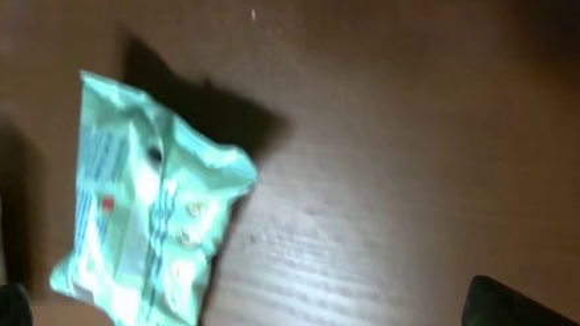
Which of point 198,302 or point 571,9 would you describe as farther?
point 198,302

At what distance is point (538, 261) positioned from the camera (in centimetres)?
17.5

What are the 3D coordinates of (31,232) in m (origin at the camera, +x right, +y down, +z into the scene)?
(-0.150, 0.041, 0.234)

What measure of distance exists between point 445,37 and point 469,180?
0.054m

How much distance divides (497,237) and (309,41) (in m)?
0.105

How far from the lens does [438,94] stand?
0.165m

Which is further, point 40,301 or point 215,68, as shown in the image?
point 40,301

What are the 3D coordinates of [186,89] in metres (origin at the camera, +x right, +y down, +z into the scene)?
(-0.046, -0.033, 0.186)

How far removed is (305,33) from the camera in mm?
169

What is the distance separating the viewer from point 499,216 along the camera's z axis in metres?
0.173

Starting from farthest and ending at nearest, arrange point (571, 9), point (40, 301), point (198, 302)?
1. point (40, 301)
2. point (198, 302)
3. point (571, 9)

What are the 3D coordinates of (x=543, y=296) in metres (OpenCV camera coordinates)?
(0.097, 0.052, 0.179)

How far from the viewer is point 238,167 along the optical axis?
0.541 ft

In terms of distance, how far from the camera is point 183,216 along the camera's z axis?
0.596 ft

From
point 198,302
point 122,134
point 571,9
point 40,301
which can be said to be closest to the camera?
point 571,9

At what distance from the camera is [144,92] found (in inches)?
7.53

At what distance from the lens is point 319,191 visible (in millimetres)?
187

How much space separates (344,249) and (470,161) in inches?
2.46

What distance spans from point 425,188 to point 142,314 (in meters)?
0.139

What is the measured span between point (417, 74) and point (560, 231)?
78 mm

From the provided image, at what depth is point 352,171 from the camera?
18.1cm

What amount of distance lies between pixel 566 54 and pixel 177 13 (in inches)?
5.65

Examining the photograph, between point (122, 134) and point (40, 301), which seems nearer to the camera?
point (122, 134)
